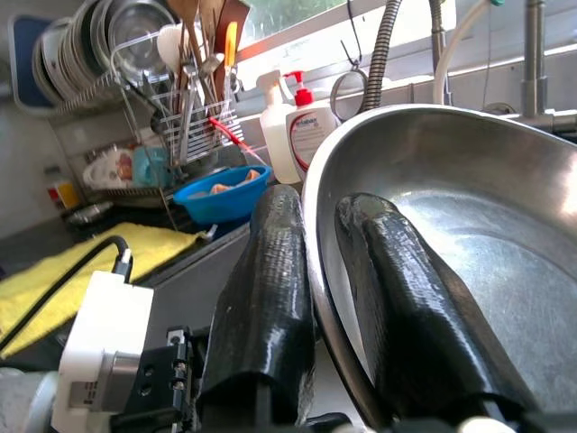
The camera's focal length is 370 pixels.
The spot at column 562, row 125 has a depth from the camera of 37.4 cm.
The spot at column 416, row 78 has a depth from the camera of 48.4 cm.
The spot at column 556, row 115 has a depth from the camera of 37.6 cm.
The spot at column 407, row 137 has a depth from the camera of 16.1 cm.
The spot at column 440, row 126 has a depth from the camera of 16.7 cm.
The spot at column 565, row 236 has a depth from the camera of 16.4 cm.
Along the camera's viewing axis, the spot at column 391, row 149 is 15.8 cm out.
